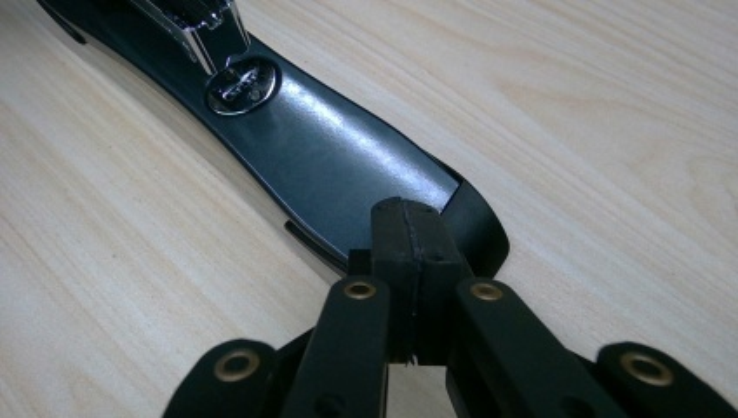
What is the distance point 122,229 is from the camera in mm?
132

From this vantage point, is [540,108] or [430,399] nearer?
[430,399]

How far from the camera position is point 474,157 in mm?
141

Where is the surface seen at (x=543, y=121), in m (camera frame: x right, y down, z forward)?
(0.069, -0.035, 0.147)

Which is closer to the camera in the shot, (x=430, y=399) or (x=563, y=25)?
(x=430, y=399)

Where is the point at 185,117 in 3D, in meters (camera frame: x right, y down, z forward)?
(-0.073, -0.037, 0.150)

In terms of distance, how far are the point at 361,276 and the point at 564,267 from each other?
0.083 metres

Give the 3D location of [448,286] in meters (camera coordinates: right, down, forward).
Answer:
(0.016, 0.015, 0.076)

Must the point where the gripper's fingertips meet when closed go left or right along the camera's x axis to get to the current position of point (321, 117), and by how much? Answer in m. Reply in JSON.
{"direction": "left", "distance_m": 0.025}

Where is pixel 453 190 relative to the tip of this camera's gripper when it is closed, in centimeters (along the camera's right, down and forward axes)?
(1.8, -1.4, 0.6)

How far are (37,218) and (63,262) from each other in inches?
0.85

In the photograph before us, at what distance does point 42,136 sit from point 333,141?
119mm

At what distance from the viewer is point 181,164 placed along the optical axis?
0.142 metres

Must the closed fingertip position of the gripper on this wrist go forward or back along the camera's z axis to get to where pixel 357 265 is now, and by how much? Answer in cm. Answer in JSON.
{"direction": "back", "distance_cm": 2.7}

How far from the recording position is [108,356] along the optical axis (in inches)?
4.59

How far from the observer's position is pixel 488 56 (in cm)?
16.0

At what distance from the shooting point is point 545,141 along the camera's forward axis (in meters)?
0.143

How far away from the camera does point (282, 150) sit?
0.126 m

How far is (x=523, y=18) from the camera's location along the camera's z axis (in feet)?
0.550

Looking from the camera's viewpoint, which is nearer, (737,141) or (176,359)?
(176,359)

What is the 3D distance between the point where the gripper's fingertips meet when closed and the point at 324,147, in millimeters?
40

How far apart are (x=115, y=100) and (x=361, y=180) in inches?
4.43

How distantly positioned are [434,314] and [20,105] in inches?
7.29

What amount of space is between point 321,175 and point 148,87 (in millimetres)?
92

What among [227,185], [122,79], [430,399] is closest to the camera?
[430,399]

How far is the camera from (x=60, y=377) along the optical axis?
0.115 metres

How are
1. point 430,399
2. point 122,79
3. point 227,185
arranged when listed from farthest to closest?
point 122,79
point 227,185
point 430,399
